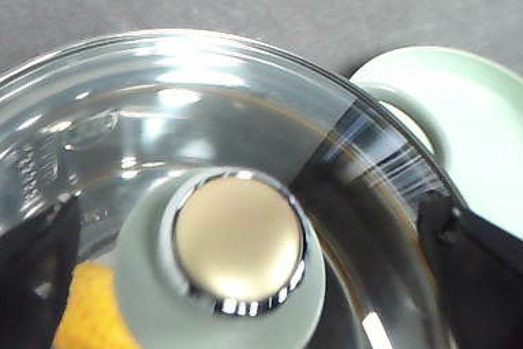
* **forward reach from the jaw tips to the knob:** 4.3 centimetres
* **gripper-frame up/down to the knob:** 4.1 centimetres down
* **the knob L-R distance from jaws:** 0.6 centimetres left
